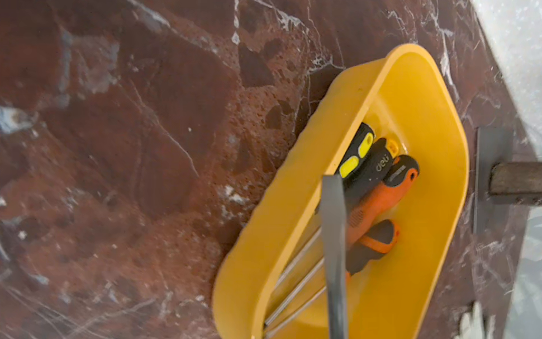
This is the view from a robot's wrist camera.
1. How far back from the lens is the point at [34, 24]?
around 193 mm
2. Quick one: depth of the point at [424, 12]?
around 379 mm
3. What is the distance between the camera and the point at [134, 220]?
around 220 mm
